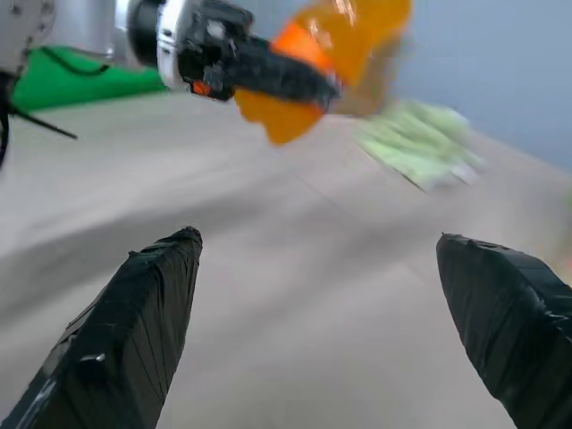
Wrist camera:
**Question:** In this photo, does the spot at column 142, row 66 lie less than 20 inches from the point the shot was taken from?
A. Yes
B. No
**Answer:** A

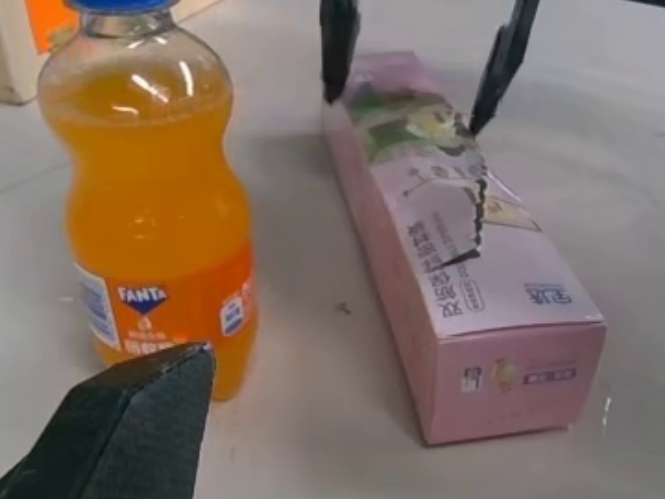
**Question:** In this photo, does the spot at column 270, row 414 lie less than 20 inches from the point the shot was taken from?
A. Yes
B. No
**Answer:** A

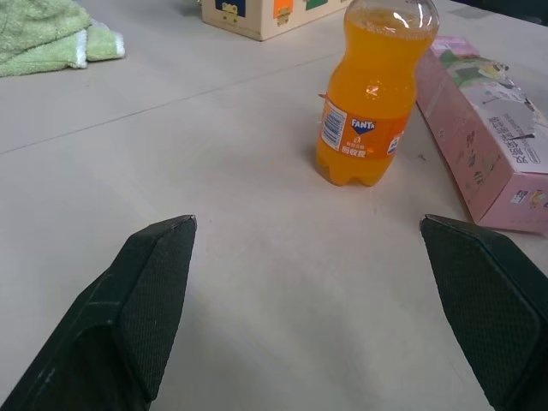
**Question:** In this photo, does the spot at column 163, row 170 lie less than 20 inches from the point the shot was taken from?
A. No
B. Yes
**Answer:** B

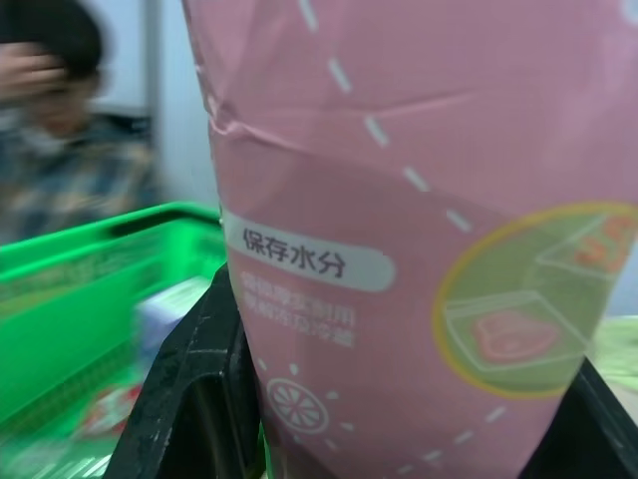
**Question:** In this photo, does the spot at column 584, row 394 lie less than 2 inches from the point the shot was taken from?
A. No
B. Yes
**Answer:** A

